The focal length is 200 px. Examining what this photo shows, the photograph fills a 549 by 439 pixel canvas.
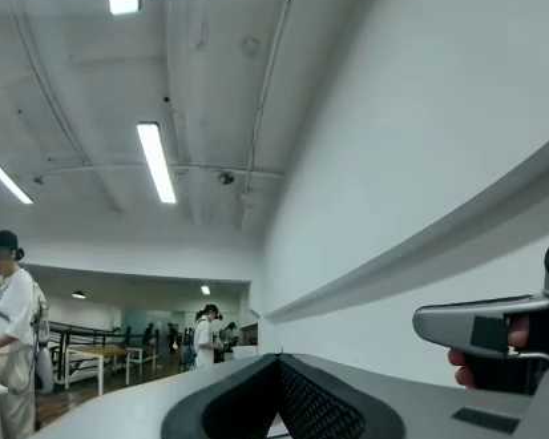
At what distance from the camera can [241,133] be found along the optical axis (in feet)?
7.377

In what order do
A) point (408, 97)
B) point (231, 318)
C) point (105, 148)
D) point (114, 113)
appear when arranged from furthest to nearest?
point (231, 318) → point (105, 148) → point (114, 113) → point (408, 97)

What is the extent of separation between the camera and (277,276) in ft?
7.783

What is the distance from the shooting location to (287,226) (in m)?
2.151

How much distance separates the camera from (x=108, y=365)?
3.002 m

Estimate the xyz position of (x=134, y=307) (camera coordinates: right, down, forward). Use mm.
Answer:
(-3761, 2223, 4371)

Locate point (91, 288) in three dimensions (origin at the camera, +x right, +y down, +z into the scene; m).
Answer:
(-5.229, 1.711, 4.291)

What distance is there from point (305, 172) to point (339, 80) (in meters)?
0.799

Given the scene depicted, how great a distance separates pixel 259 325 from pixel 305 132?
291.3cm

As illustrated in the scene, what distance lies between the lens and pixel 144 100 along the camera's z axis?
72.79 inches

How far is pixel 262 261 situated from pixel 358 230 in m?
2.612

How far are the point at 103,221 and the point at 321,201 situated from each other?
3.997 meters

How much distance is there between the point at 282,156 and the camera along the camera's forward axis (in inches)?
92.68

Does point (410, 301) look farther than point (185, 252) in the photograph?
No

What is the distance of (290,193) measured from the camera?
2198 millimetres

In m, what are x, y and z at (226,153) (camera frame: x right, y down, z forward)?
(-0.589, -0.830, 2.474)

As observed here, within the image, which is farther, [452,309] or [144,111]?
[144,111]

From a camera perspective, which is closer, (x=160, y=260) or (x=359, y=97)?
(x=359, y=97)

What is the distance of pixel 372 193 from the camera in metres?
0.888

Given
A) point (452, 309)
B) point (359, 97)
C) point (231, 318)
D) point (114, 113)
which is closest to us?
point (452, 309)

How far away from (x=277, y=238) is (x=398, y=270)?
181.2 cm

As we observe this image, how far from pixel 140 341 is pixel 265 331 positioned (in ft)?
12.300

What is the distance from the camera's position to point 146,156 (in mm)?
1828
